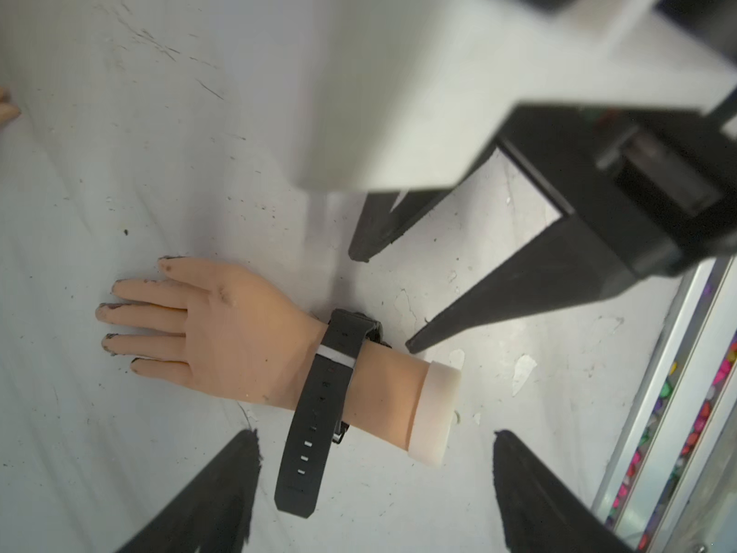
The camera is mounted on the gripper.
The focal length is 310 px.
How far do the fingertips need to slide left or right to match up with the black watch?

In the left-right direction, the black watch is displaced from the claw by 29 millimetres to the left.

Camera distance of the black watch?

In camera coordinates, the black watch has a depth of 152 millimetres.

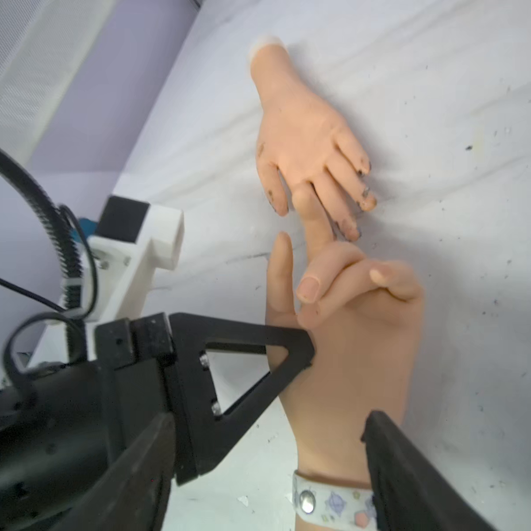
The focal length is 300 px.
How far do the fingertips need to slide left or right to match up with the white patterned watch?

In the left-right direction, the white patterned watch is displaced from the claw by 34 millimetres to the right.

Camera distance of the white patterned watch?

In camera coordinates, the white patterned watch has a depth of 145 millimetres.

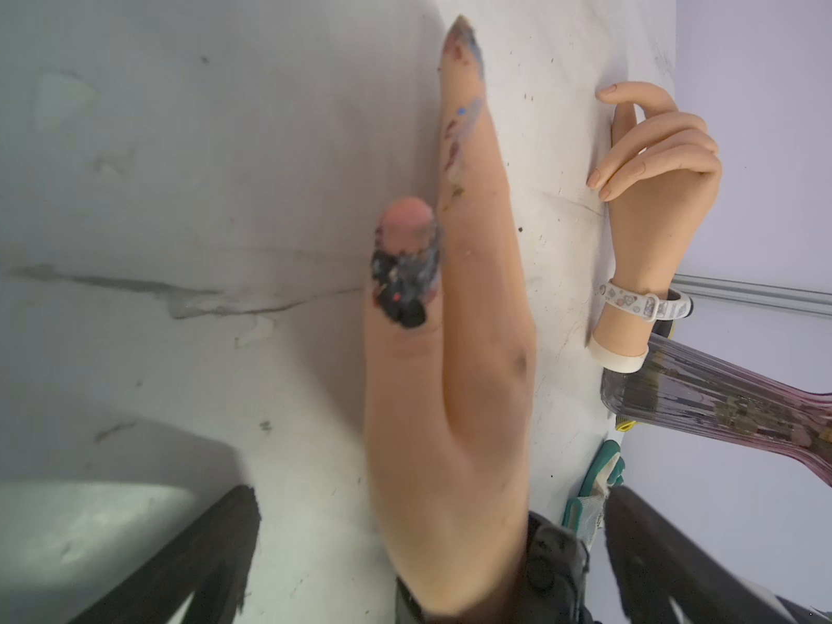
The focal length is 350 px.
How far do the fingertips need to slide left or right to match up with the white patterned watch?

In the left-right direction, the white patterned watch is displaced from the claw by 165 millimetres to the right.

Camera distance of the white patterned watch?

In camera coordinates, the white patterned watch has a depth of 274 millimetres.

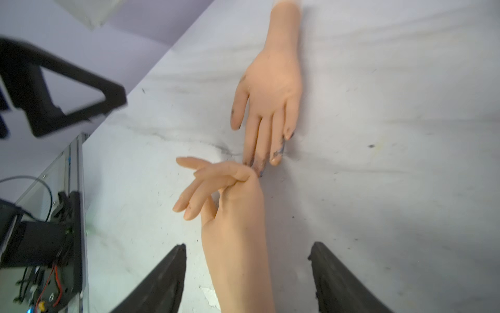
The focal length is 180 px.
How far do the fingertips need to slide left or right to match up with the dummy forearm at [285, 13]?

In the left-right direction, the dummy forearm at [285, 13] is displaced from the claw by 53 millimetres to the right.

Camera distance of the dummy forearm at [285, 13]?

In camera coordinates, the dummy forearm at [285, 13] has a depth of 251 millimetres.

